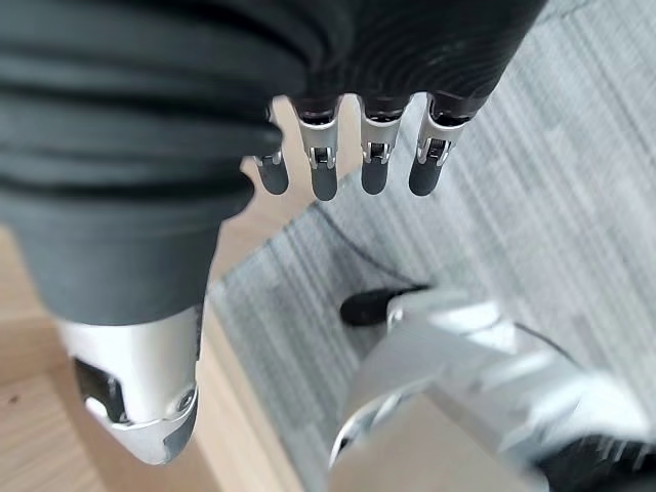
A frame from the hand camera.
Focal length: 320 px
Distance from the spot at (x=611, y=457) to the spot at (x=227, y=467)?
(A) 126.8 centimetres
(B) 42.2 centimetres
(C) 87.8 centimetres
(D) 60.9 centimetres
(D) 60.9 centimetres
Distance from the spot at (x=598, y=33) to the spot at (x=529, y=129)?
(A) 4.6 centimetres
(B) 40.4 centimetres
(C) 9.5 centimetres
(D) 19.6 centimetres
(D) 19.6 centimetres
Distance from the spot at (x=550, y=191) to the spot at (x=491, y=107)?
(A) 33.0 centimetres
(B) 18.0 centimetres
(B) 18.0 centimetres
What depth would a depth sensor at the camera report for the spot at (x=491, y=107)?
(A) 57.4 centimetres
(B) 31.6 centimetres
(A) 57.4 centimetres
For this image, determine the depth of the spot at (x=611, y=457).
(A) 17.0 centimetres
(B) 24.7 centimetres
(A) 17.0 centimetres
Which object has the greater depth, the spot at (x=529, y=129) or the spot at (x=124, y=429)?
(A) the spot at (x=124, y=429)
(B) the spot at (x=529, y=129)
(B) the spot at (x=529, y=129)
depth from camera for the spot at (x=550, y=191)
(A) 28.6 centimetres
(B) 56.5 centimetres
(B) 56.5 centimetres
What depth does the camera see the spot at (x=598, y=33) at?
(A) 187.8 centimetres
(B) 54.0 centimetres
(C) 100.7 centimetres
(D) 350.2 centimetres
(B) 54.0 centimetres
